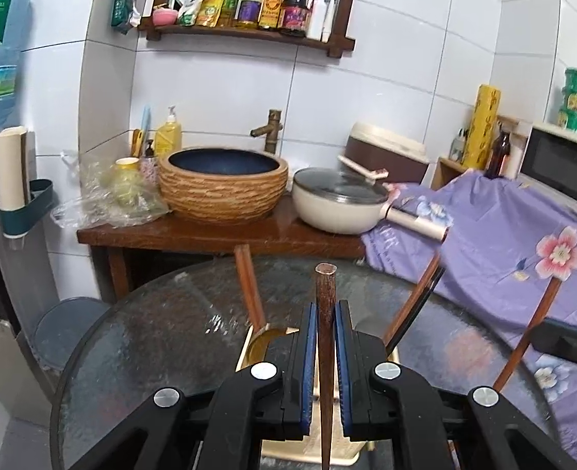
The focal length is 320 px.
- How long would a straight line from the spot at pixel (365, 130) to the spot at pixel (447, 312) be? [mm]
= 661
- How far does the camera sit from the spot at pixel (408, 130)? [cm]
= 120.1
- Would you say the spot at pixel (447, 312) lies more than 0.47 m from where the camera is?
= Yes
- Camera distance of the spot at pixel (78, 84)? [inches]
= 23.8
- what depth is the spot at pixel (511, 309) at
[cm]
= 65.0
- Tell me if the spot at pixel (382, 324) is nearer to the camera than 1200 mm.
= Yes
